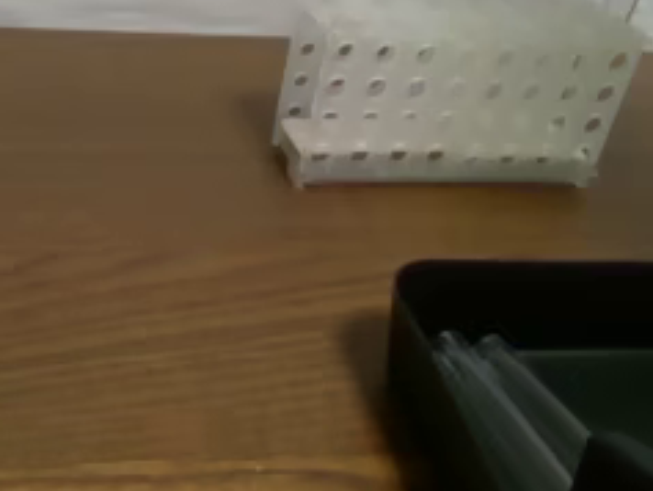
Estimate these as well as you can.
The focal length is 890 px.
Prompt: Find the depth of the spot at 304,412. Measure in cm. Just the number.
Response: 35.5

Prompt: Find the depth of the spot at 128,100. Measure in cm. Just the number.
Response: 53.0

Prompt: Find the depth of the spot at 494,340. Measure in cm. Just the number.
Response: 39.2

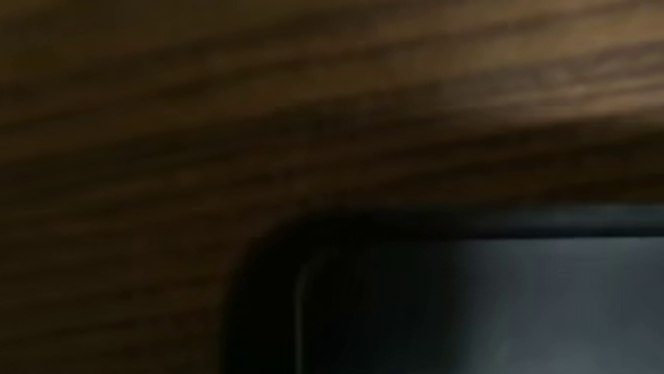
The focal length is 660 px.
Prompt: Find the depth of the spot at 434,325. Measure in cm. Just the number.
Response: 16.2

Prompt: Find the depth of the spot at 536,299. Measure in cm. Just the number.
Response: 16.1

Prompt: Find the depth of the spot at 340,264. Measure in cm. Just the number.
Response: 16.3

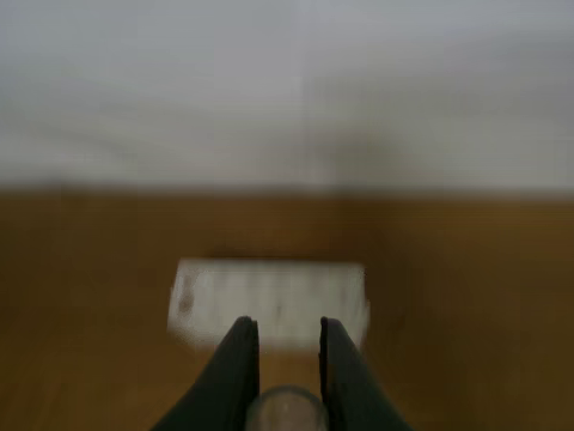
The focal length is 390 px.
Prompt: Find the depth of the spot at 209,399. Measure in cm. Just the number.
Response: 6.7

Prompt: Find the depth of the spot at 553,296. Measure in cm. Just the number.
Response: 42.7

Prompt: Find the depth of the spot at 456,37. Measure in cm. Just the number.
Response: 30.7

